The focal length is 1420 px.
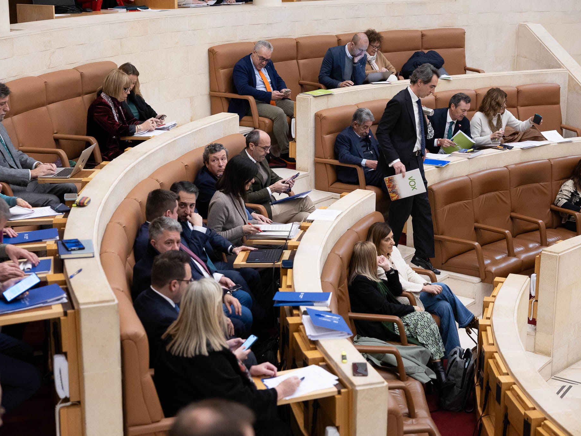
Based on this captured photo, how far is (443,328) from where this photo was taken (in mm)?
9788

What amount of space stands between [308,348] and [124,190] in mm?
2528

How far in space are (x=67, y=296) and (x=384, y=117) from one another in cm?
582

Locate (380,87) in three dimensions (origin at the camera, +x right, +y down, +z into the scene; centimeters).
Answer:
(93, -135, 1477)

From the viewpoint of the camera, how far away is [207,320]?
5.51m

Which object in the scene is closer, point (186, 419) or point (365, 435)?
point (186, 419)

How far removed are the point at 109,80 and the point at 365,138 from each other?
310cm

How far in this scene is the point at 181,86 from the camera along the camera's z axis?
48.0ft

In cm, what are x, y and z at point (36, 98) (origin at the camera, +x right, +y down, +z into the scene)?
(-188, -89, 1052)

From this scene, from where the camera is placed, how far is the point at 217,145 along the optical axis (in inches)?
397

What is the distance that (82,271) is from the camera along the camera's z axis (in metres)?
5.95

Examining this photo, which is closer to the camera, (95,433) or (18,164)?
(95,433)

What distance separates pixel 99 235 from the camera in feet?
23.0

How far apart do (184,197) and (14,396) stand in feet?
9.92

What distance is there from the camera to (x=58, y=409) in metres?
5.57

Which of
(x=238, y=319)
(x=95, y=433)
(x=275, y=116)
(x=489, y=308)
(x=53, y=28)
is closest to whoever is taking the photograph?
(x=95, y=433)

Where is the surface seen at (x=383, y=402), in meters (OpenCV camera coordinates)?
(0.38, 0.76, 5.82)

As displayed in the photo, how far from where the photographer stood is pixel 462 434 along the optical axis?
27.3 ft

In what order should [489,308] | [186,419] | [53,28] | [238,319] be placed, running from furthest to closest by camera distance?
[53,28]
[489,308]
[238,319]
[186,419]

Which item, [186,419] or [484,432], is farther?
[484,432]

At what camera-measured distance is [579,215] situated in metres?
14.2

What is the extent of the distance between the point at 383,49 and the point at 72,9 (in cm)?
412

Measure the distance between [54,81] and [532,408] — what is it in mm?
5364
